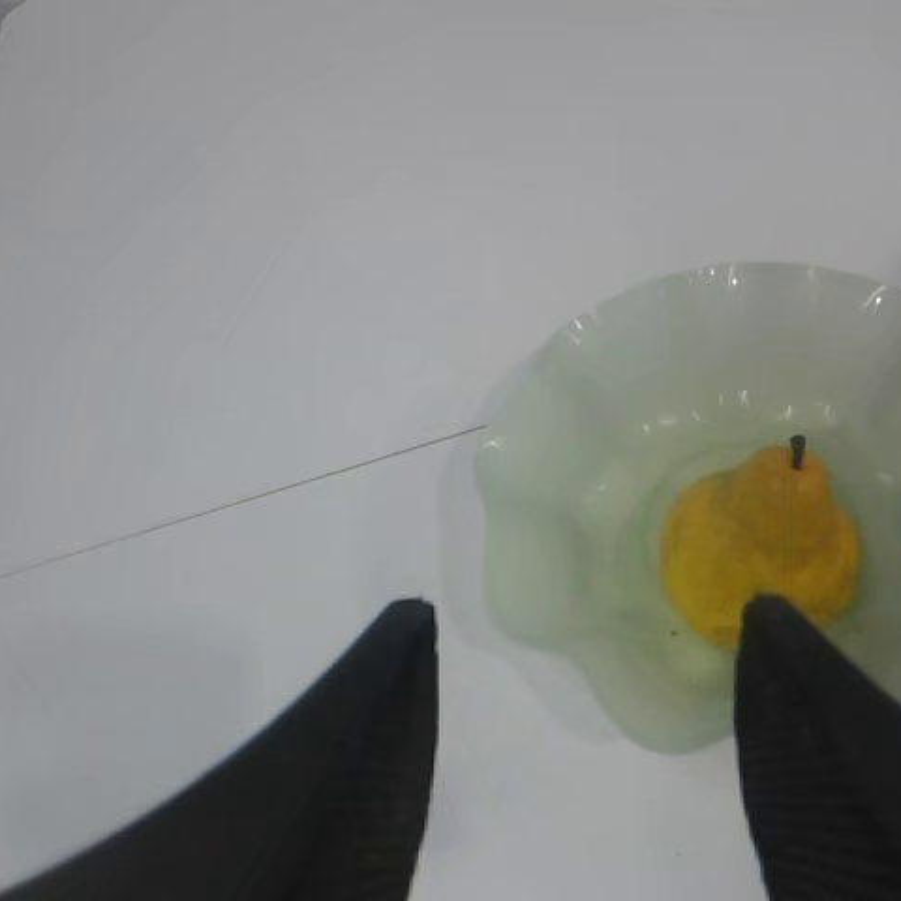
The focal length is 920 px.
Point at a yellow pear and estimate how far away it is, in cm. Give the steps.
Position in the image: (751, 530)
Edges: (671, 598), (846, 510)
Apparent size = √((846 - 671)² + (598 - 510)²) = 196 px
Actual size ≈ 7.2 cm
Distance from the camera = focal length × actual size / apparent size = 920 × 7.2 / 196 = 33.8 cm
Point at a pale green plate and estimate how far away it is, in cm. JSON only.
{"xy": [693, 370], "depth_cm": 43.5}
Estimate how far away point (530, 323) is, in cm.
50.6
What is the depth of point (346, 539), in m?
0.45
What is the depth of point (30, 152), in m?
0.71
